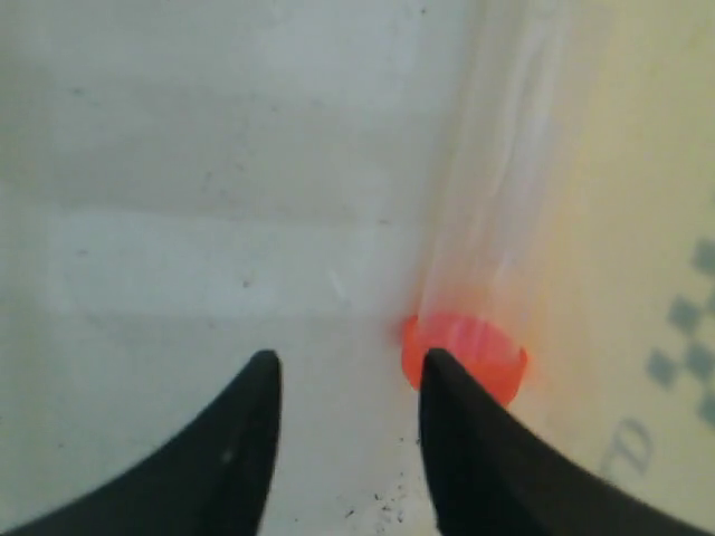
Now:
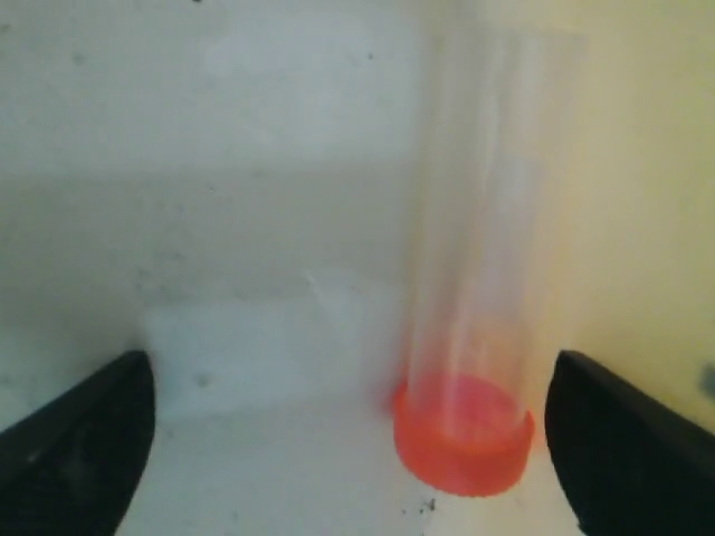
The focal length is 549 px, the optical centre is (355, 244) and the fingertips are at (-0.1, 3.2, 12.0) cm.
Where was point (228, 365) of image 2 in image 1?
[268, 273]
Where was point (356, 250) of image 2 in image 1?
[388, 188]
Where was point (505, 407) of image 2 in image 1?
[502, 340]
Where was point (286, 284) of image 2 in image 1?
[325, 210]
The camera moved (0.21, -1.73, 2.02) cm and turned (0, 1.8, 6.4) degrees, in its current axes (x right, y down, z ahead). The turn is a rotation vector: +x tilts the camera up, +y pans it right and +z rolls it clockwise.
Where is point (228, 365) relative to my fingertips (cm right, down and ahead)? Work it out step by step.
In image 1: (268, 273)
Lens distortion: small
With the camera's turn undone = (268, 273) rotated by (0, -1.8, -6.4) degrees = (254, 284)
Shift in y = 284 - 365 = -81 px
Pixels from centre = 284 - 244 = 40 px
Depth = (focal length × move down - pixels from centre × move ahead) / shift = (549 × (-1.73) - 40 × 2.02) / (-81) = (-949.77 - 80.8) / (-81) = -1030.57 / (-81) = 12.7 cm
Right of the camera = (x - centre x) × depth / focal length = (228 - 355) × 12.7 / 549 = -2.9 cm
Down from the camera = (y - centre y) × depth / focal length = (365 - 244) × 12.7 / 549 = 2.8 cm
Offset = (right, down, depth) - fingertips = (-2.9, 2.8, 12.7) - (-0.1, 3.2, 12.0) = (-2.8, -0.4, 0.7) cm
If I closed now, would that point be between the fingertips? maybe
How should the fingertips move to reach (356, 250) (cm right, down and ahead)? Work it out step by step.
In image 1: (388, 188)
Lens distortion: small
With the camera's turn undone = (388, 188) rotated by (0, -1.8, -6.4) degrees = (364, 186)
Shift in y = 186 - 250 = -64 px
Pixels from centre = 186 - 244 = -58 px
Depth = (focal length × move down - pixels from centre × move ahead) / shift = (549 × (-1.73) - (-58) × 2.02) / (-64) = (-949.77 - (-117.16)) / (-64) = -832.61 / (-64) = 13.0 cm
Right of the camera = (x - centre x) × depth / focal length = (356 - 355) × 13.0 / 549 = 0.0 cm
Down from the camera = (y - centre y) × depth / focal length = (250 - 244) × 13.0 / 549 = 0.1 cm
Offset = (right, down, depth) - fingertips = (0.0, 0.1, 13.0) - (-0.1, 3.2, 12.0) = (0.1, -3.1, 1.0) cm
If I closed now, would that point be between the fingertips? no
